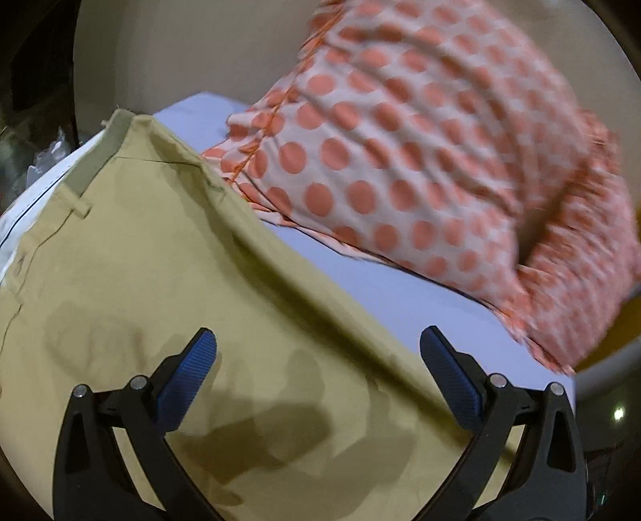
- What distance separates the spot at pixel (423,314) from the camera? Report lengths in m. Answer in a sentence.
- Measured from the camera, the spot at pixel (423,314) is 0.232 m away.
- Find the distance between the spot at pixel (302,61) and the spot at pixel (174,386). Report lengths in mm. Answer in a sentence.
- The real-world distance between the spot at pixel (302,61) and the spot at pixel (174,386) is approximately 321 mm.
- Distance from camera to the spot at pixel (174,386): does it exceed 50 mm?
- yes
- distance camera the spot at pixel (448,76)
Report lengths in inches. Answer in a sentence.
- From where the picture was taken, the spot at pixel (448,76) is about 7.0 in away.
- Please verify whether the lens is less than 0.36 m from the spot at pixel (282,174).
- yes
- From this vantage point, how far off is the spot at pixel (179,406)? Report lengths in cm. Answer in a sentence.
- Along the camera's viewing axis, the spot at pixel (179,406) is 6.7 cm out.
